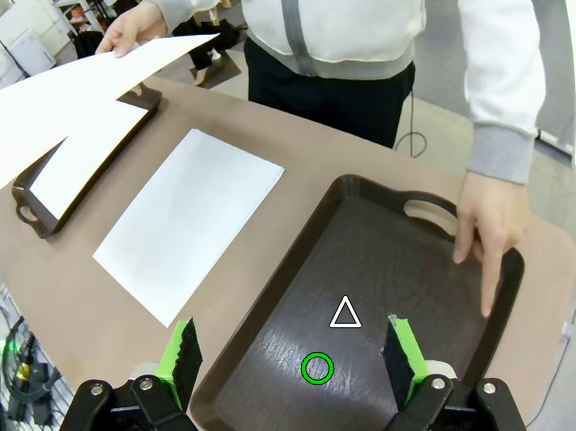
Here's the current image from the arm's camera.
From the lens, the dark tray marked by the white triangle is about 407 mm away.
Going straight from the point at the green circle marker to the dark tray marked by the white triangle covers 79 mm.
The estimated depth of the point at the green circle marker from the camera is 379 mm.
